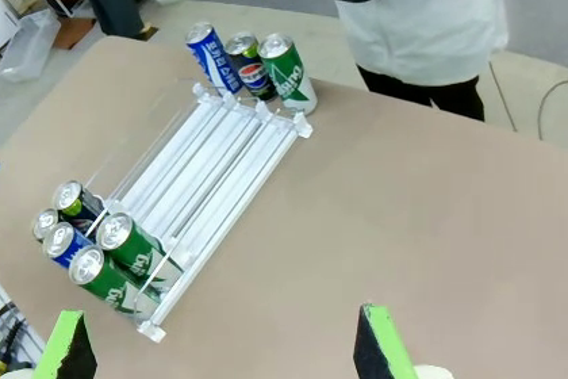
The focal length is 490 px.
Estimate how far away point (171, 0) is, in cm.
303.3
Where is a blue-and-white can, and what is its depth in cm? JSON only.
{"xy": [202, 39], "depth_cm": 76.9}
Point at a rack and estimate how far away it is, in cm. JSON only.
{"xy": [190, 171], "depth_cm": 77.7}
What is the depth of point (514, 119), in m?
1.57
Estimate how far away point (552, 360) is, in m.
0.41
